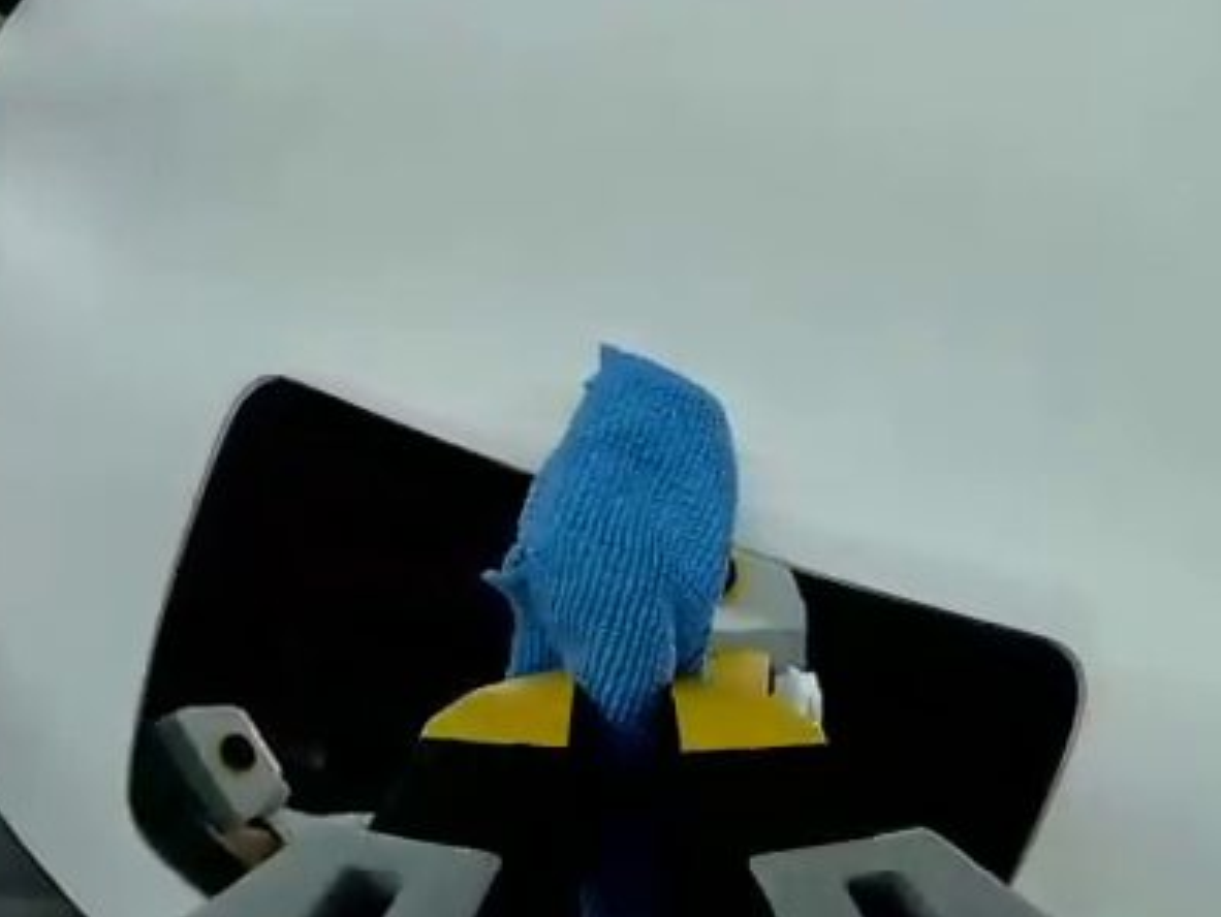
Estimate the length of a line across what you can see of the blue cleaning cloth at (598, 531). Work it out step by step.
Real span ~ 3.8 cm
Edges: (527, 496), (721, 593)
Span in pixels = sqrt((721 - 527)**2 + (593 - 496)**2) = 217 px
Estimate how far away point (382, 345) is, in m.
0.16
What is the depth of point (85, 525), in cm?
16.7
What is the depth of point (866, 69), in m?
0.17
